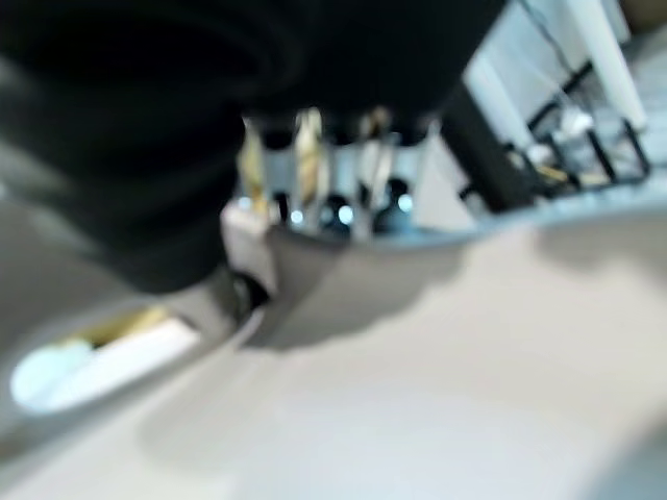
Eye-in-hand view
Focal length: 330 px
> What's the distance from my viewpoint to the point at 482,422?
Around 6.8 centimetres.
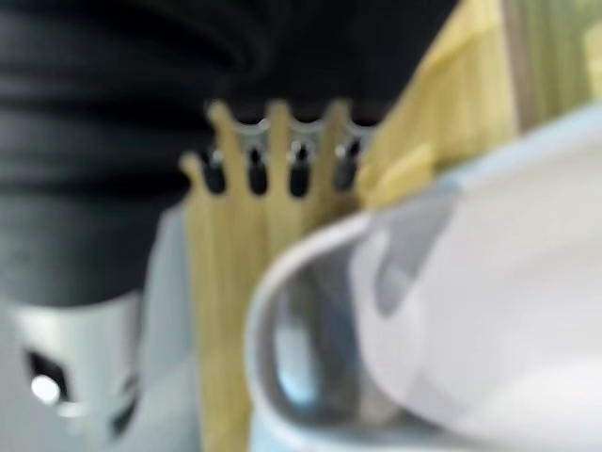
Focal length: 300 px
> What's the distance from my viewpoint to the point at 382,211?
Around 15.0 centimetres.
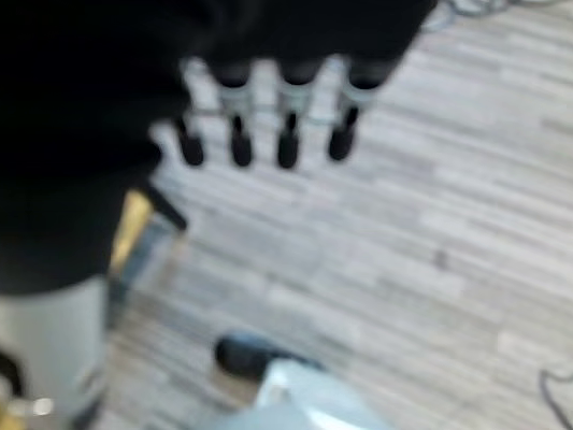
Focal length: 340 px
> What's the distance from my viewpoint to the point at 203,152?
Around 15.5 centimetres.
